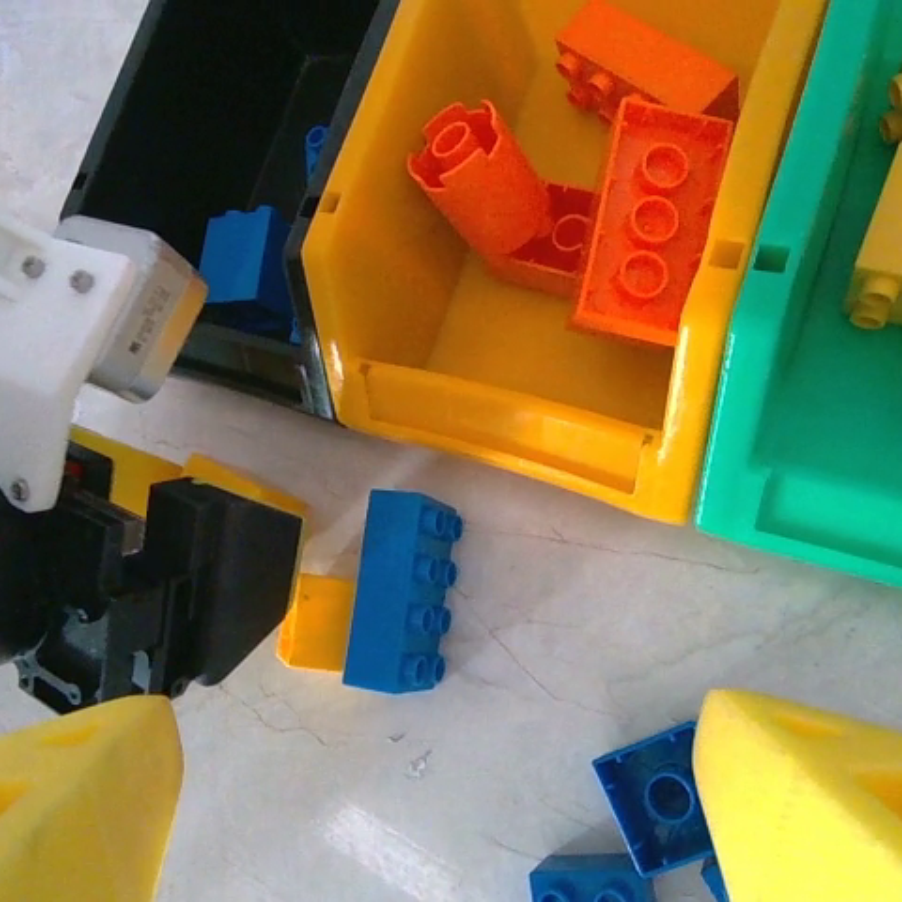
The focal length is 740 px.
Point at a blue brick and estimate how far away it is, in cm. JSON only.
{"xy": [602, 869], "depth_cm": 20.5}
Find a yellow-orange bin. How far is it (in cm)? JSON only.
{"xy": [459, 361], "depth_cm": 27.4}
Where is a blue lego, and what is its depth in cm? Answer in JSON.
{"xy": [408, 572], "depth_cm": 23.6}
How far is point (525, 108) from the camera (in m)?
0.289
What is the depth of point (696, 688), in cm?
22.2
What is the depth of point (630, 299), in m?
0.199
